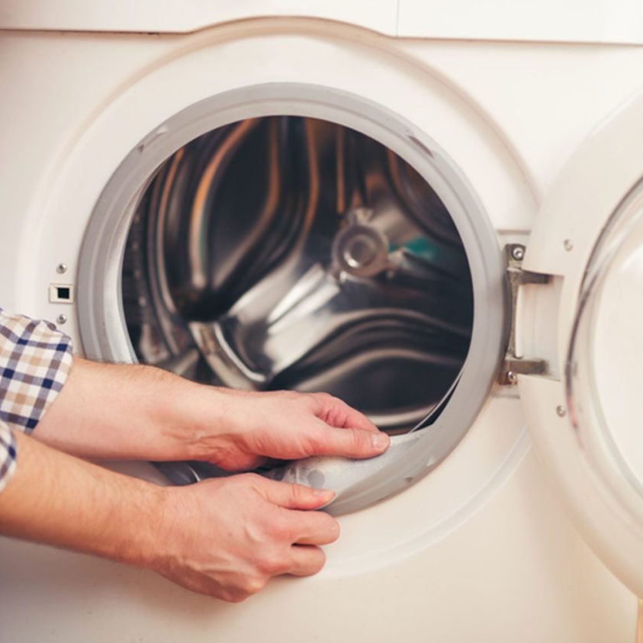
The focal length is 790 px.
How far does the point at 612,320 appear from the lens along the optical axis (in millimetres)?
653

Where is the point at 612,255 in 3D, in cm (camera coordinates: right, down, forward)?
(24, -5, 64)

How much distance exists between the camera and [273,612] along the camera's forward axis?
748mm

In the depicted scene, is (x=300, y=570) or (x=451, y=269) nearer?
(x=300, y=570)

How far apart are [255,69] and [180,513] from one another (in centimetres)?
42

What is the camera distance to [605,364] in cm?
65

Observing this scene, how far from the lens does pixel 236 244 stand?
1.05 m

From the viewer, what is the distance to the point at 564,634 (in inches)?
28.0

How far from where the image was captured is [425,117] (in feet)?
2.42

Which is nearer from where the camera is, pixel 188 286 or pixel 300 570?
pixel 300 570

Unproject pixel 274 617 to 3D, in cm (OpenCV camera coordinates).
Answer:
(-4, 28, 75)

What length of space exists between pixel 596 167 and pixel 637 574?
0.33m

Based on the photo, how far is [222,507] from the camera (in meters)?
0.72

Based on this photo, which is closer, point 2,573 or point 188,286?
point 2,573

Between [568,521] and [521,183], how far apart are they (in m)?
0.31

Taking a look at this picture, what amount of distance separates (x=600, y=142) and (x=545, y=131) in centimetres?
7

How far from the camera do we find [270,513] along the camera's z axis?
0.72 m

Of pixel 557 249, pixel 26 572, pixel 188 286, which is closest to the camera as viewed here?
pixel 557 249

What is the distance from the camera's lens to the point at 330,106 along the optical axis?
2.42 ft

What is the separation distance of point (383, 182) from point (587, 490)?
529mm

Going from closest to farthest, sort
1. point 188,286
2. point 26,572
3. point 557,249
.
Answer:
1. point 557,249
2. point 26,572
3. point 188,286

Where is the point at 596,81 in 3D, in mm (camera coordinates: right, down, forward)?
(243, -213, 696)

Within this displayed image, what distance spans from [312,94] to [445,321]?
383 mm
